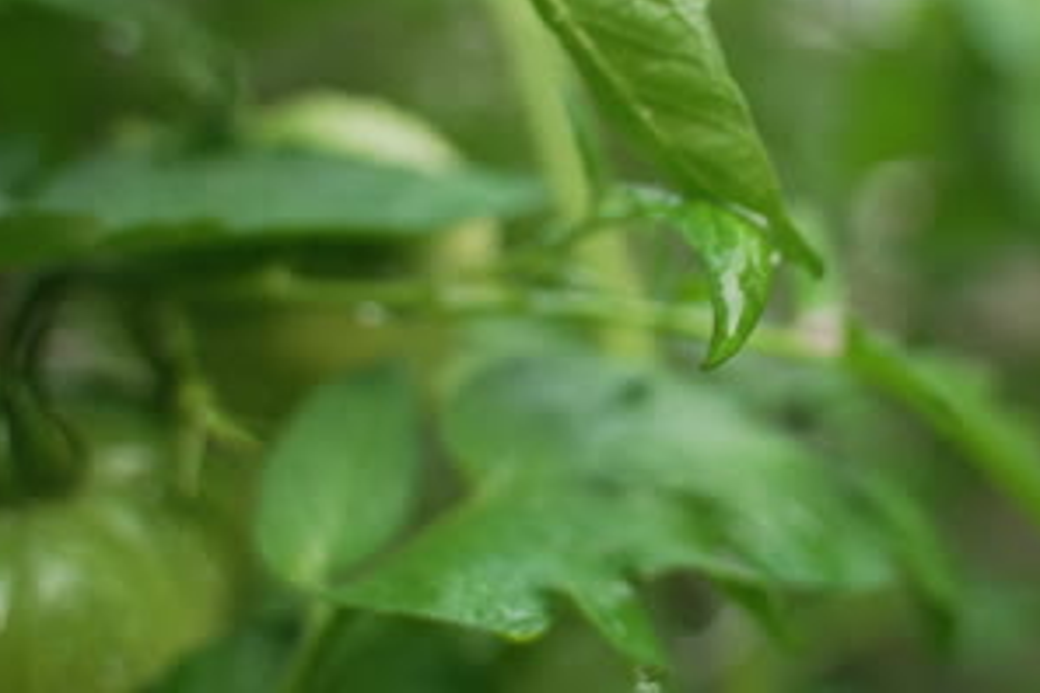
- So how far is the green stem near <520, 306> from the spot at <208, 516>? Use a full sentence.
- The direct distance between the green stem near <520, 306> and the spot at <208, 516> works out to 66 mm.
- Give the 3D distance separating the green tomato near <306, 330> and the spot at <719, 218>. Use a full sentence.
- The direct distance between the green tomato near <306, 330> and the spot at <719, 218> works out to 124 mm.
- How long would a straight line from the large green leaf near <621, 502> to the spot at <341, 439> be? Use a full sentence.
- A straight line from the large green leaf near <621, 502> to the spot at <341, 439> would be 43 mm long.
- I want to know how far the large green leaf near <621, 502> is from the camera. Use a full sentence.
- The photo places the large green leaf near <621, 502> at a depth of 348 mm.
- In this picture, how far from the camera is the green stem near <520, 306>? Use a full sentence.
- In this image, the depth of the green stem near <520, 306> is roughly 362 mm.
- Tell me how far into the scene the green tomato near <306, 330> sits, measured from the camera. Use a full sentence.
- Measured from the camera, the green tomato near <306, 330> is 398 mm away.
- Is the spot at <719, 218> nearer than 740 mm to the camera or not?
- yes
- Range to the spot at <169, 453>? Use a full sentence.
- Measured from the camera, the spot at <169, 453> is 387 mm away.
